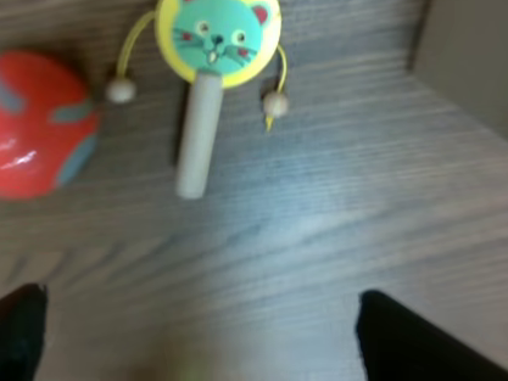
If this image were displayed mirrored, would the ball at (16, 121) show up on the right or left half? Format: JSON
Answer: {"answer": "right"}
Would moving the ball rightward in the camera view bring it horizontally closer to the cat-face rattle drum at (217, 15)? Format: JSON
Answer: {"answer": "yes"}
